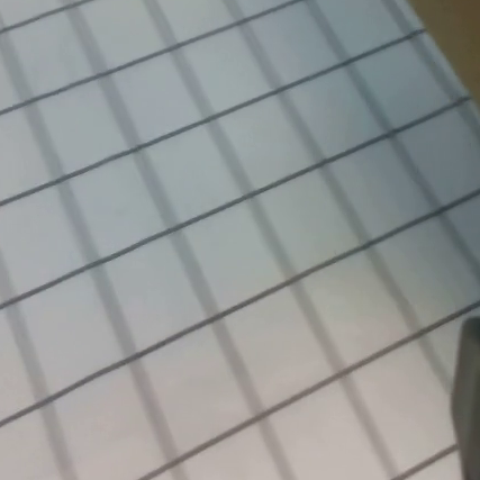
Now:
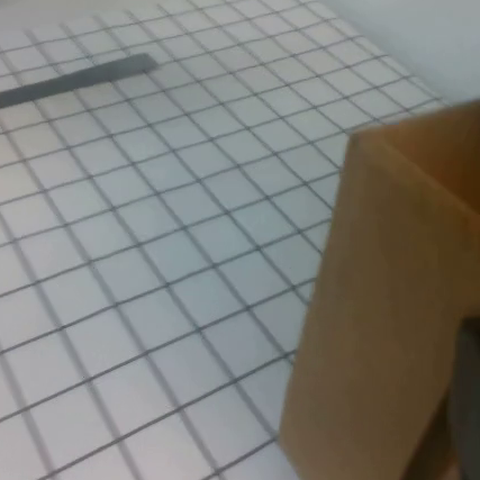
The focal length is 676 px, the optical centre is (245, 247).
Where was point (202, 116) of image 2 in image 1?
out of view
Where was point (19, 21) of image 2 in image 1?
out of view
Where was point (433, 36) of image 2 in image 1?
out of view
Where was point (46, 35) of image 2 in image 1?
out of view
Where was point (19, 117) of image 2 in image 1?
out of view
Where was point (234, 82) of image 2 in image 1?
out of view
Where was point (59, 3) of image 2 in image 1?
out of view
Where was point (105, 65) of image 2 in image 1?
out of view
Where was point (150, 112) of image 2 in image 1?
out of view
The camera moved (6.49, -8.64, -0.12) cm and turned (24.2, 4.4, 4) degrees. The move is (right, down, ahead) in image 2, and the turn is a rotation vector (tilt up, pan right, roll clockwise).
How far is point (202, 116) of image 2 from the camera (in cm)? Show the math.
In image 1: out of view, so can't triangulate
Depth: about 67.2 cm
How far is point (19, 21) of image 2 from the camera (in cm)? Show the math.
In image 1: out of view, so can't triangulate
Depth: about 77.6 cm
